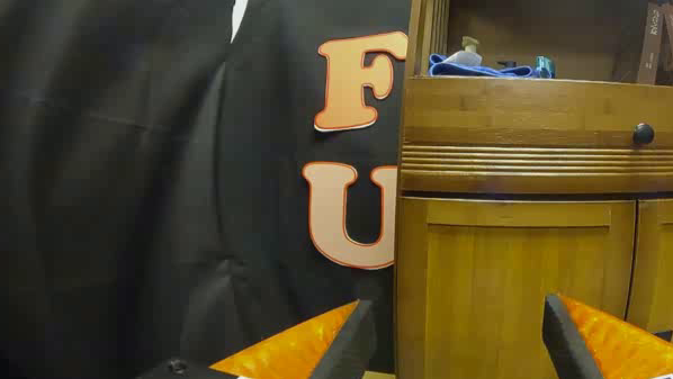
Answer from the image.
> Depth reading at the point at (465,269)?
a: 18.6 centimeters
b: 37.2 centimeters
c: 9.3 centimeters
b
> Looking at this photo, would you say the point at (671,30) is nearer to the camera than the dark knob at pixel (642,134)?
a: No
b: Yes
a
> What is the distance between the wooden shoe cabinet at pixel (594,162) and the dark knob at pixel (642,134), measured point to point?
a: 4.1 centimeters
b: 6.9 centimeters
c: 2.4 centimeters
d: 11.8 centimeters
b
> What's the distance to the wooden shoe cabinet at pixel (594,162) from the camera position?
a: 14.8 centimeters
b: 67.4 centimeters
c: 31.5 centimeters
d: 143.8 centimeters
c
